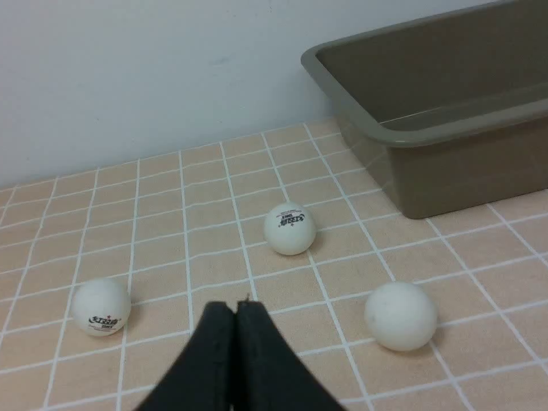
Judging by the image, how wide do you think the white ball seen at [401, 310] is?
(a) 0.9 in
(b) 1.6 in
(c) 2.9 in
(b) 1.6 in
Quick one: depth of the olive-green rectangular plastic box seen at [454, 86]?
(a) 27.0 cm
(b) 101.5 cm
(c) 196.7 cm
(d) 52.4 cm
(d) 52.4 cm
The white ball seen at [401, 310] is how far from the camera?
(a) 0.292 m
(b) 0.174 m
(a) 0.292 m
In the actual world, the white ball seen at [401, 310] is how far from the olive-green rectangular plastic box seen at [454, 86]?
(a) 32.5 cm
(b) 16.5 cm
(a) 32.5 cm
